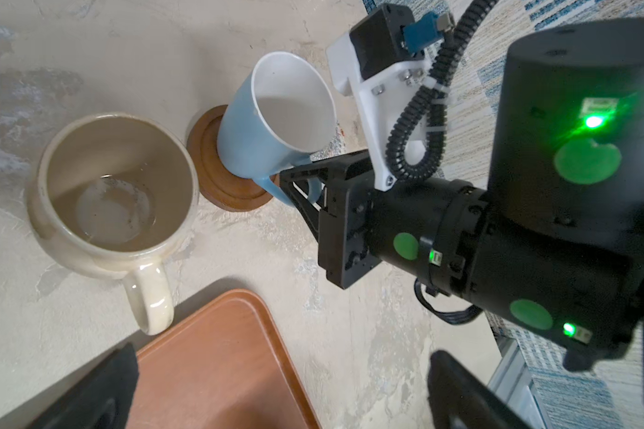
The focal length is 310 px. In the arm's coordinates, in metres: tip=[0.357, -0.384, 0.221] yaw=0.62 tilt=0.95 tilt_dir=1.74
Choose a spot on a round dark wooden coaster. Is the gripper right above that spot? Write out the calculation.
Round dark wooden coaster: at (209, 172)
Spot straight below the gripper: (151, 338)
Error right in the picture ≈ 0.035 m
Error up in the picture ≈ 0.138 m
Picture right, in the arm's axes = (cos(yaw), sin(yaw)) = (cos(0.62), sin(0.62)) = (0.814, 0.581)
Picture up, in the arm's axes = (-sin(yaw), cos(yaw)) = (-0.581, 0.814)
Move = error right · picture right + error up · picture up = 0.035 · (0.814, 0.581) + 0.138 · (-0.581, 0.814) = (-0.052, 0.133) m
Target = tip + move = (0.357, -0.384) + (-0.052, 0.133) = (0.305, -0.251) m
Length of the move = √((-0.052)² + 0.133²) = 0.143 m
Lined up (within 0.02 m)? 0.143 ≥ 0.02, so no
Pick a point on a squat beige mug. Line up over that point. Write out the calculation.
Squat beige mug: at (114, 196)
Spot straight below the gripper: (151, 338)
Error right in the picture ≈ -0.043 m
Error up in the picture ≈ 0.103 m
Picture right, in the arm's axes = (cos(yaw), sin(yaw)) = (cos(0.62), sin(0.62)) = (0.814, 0.581)
Picture up, in the arm's axes = (-sin(yaw), cos(yaw)) = (-0.581, 0.814)
Move = error right · picture right + error up · picture up = -0.043 · (0.814, 0.581) + 0.103 · (-0.581, 0.814) = (-0.095, 0.059) m
Target = tip + move = (0.357, -0.384) + (-0.095, 0.059) = (0.262, -0.325) m
Length of the move = √((-0.095)² + 0.059²) = 0.112 m
Lined up before moving (within 0.02 m)? 0.112 ≥ 0.02, so no
